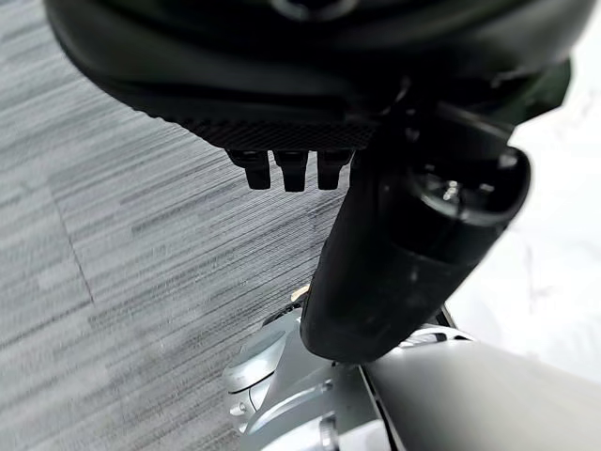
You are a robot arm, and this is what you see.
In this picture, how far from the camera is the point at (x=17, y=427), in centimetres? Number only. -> 53.8
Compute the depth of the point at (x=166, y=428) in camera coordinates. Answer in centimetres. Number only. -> 55.8
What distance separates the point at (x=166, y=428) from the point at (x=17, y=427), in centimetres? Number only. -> 29.5
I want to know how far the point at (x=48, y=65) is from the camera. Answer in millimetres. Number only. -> 748
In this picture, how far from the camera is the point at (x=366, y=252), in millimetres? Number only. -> 61
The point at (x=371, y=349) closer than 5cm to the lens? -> nope
